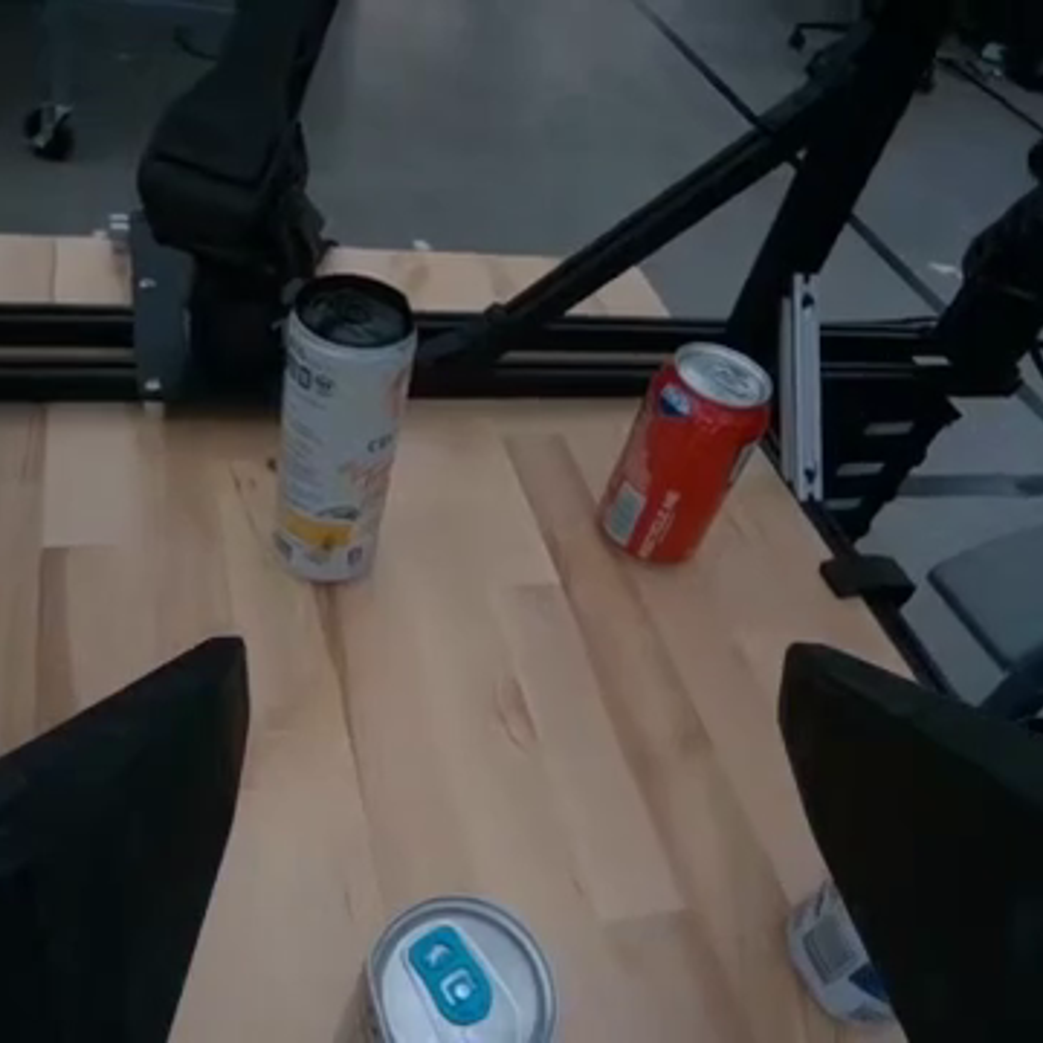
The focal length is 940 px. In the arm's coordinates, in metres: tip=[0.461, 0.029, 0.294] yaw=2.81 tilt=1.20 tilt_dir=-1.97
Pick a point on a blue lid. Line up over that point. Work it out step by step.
Blue lid: pixel (456, 974)
Spot straight below the gripper: below the image
Error right in the image ≈ 0.015 m
Error up in the image ≈ 0.038 m
Image right, in the arm's axes = (cos(yaw), sin(yaw)) = (cos(2.81), sin(2.81)) = (-0.946, 0.326)
Image up, in the arm's axes = (-sin(yaw), cos(yaw)) = (-0.326, -0.946)
Move = error right * image right + error up * image up = 0.015 * (-0.946, 0.326) + 0.038 * (-0.326, -0.946) = (-0.027, -0.031) m
Target = tip + move = (0.461, 0.029) + (-0.027, -0.031) = (0.434, -0.002) m
Distance to move = sqrt((-0.027)^2 + (-0.031)^2) = 0.041 m
Lined up before the move (within 0.02 m)? 0.041 >= 0.02, so no
